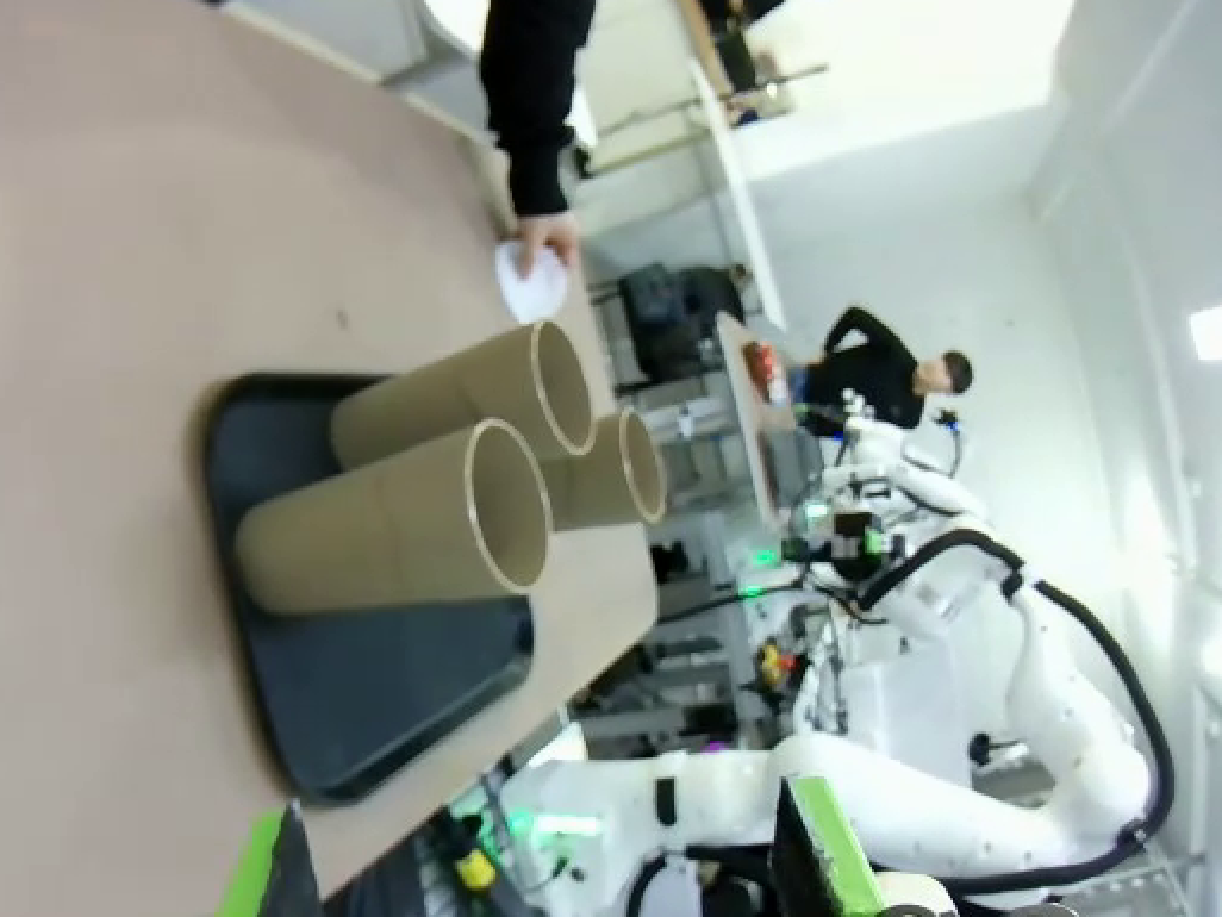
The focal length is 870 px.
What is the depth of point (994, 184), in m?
3.91
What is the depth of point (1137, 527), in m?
3.62
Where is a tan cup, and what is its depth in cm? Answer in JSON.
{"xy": [446, 518], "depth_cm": 38.7}
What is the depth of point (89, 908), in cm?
33.3
